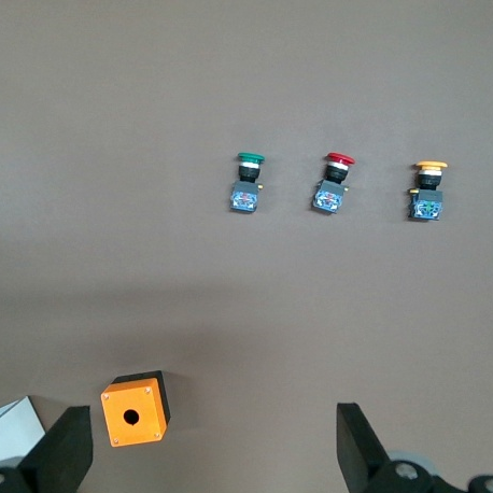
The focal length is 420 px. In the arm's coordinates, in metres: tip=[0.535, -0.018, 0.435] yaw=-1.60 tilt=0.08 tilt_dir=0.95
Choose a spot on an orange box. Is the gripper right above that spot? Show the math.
Orange box: pixel (135, 400)
Where the gripper would land: (250, 278)
Error right in the image: about -0.155 m
Error up in the image: about -0.158 m
Image right, in the arm's axes = (cos(yaw), sin(yaw)) = (cos(-1.60), sin(-1.60)) = (-0.029, -1.000)
Image up, in the arm's axes = (-sin(yaw), cos(yaw)) = (1.000, -0.029)
Move = error right * image right + error up * image up = -0.155 * (-0.029, -1.000) + (-0.158) * (1.000, -0.029) = (-0.154, 0.160) m
Goal = tip + move = (0.535, -0.018) + (-0.154, 0.160) = (0.381, 0.142) m
Distance to move = sqrt((-0.154)^2 + 0.160^2) = 0.222 m
Lined up (within 0.02 m)? 0.222 >= 0.02, so no
